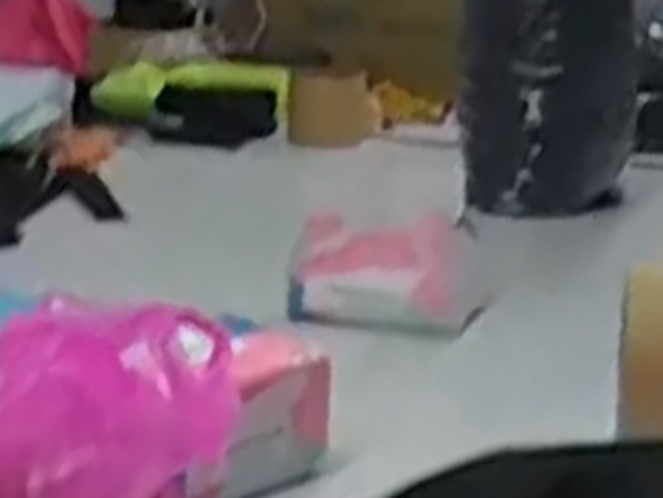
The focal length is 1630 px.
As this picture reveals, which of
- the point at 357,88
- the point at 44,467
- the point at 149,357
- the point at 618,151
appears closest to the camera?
the point at 44,467

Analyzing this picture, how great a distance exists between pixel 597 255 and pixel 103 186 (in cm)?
45.2

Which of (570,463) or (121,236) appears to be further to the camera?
(121,236)

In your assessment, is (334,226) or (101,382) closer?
(101,382)

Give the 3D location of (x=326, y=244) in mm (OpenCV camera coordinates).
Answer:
(-4, -3, 1142)

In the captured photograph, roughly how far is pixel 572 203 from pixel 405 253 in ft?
1.151

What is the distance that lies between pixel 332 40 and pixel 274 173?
0.617 meters

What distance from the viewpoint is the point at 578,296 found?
1.507 m

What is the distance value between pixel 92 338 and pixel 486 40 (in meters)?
0.823

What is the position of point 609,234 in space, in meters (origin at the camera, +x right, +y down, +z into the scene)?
(0.251, -0.013, 1.489)

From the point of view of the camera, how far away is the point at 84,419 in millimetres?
668

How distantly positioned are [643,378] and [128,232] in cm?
68.3

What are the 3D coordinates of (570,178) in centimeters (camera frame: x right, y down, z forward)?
(20.6, -6.1, 142.2)

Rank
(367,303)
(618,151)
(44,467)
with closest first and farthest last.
(44,467)
(367,303)
(618,151)

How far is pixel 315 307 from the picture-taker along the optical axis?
1.121 meters

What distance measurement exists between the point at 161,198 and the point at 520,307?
1.118 feet

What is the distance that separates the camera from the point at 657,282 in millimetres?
853

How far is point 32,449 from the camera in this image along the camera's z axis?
63.2cm

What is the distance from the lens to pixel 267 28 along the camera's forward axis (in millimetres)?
2127

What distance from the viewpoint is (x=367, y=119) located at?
5.923 feet

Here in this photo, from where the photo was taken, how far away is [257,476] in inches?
33.21

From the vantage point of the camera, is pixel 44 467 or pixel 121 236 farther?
pixel 121 236

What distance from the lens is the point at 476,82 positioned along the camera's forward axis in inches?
56.97
